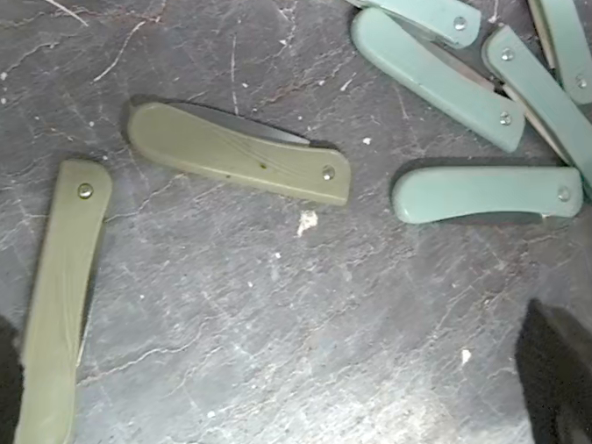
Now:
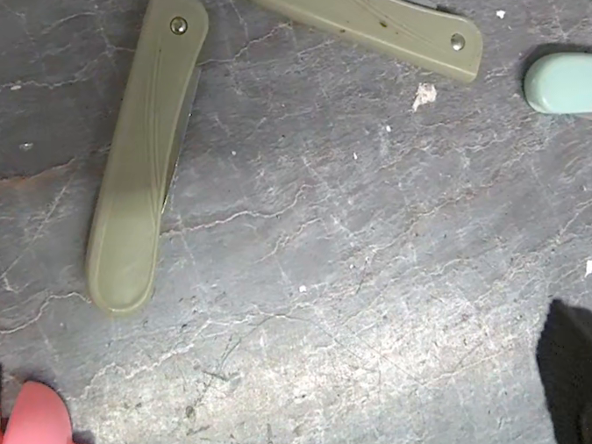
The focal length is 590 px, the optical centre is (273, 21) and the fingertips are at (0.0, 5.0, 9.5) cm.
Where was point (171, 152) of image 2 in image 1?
[84, 305]
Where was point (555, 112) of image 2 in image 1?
[419, 222]
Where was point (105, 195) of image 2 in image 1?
[26, 353]
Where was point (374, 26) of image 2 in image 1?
[255, 169]
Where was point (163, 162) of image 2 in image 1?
[77, 315]
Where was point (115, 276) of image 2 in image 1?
[37, 429]
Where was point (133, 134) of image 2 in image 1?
[50, 293]
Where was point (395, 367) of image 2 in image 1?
out of view
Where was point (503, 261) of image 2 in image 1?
[389, 362]
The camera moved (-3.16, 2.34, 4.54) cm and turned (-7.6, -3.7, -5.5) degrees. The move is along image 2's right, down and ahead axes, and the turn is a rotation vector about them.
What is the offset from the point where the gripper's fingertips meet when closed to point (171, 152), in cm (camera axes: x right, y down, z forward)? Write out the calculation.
Same point in image 1: (84, 305)
Lens distortion: small
Without the rotation = (84, 305) rotated by (7.6, 3.7, 5.5) degrees = (113, 194)
Shift in x = 113 - 171 = -58 px
Pixels from centre = 113 - 273 = -160 px
Depth = (focal length * move right - pixels from centre * move ahead) / shift = (590 * (-3.16) - (-160) * 4.54) / (-58) = (-1864.4 - (-726.4)) / (-58) = -1138 / (-58) = 19.6 cm
Right of the camera: about -3.4 cm
Down from the camera: about 4.1 cm
From the fingertips = (right, down, depth) - fingertips = (-3.4, 4.1, 19.6) - (0.0, 5.0, 9.5) = (-3.4, -0.9, 10.1) cm
Would the fingertips close on that exact spot? no
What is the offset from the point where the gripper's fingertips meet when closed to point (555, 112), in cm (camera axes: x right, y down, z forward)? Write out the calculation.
Same point in image 1: (419, 222)
Lens distortion: small
Without the rotation = (419, 222) rotated by (7.6, 3.7, 5.5) degrees = (438, 155)
Shift in x = 438 - 555 = -117 px
Pixels from centre = 438 - 273 = 165 px
Depth = (focal length * move right - pixels from centre * move ahead) / shift = (590 * (-3.16) - 165 * 4.54) / (-117) = (-1864.4 - 749.1) / (-117) = -2613.5 / (-117) = 22.3 cm
Right of the camera = (x - centre x) * depth / focal length = (555 - 273) * 22.3 / 590 = 10.7 cm
Down from the camera = (y - centre y) * depth / focal length = (112 - 21) * 22.3 / 590 = 3.4 cm
From the fingertips = (right, down, depth) - fingertips = (10.7, 3.4, 22.3) - (0.0, 5.0, 9.5) = (10.7, -1.6, 12.8) cm
Would the fingertips close on that exact spot? no
